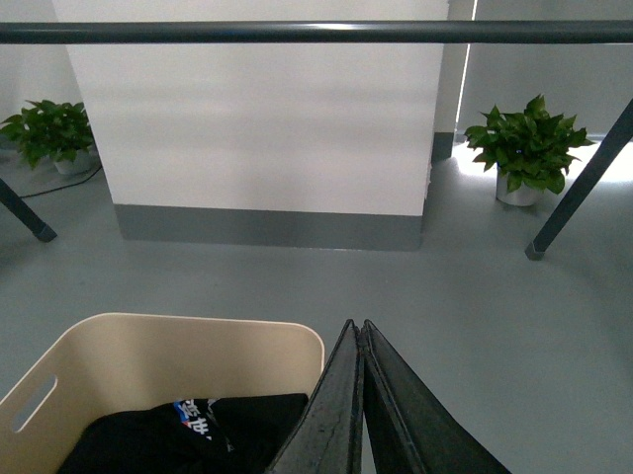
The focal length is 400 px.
1. Camera-to-spot at (429, 239) range? Report lengths in centimeters. Round it. Write numbers in words.
one hundred twenty centimetres
2. farther from camera: the spot at (174, 384) or the rack leg located at (579, 189)?
the rack leg located at (579, 189)
3. How far away from the viewer does the spot at (124, 227) sit? Report lengths in centimeters. Round it. Write numbers in words.
one hundred twenty-two centimetres
4. So how far is the spot at (175, 400) from the spot at (429, 239)? Report lengths in centimeters. Round it. Write numbers in words.
eighty-four centimetres
5. Need the closer of the spot at (528, 209) and the spot at (340, 385) to the camera.
the spot at (340, 385)
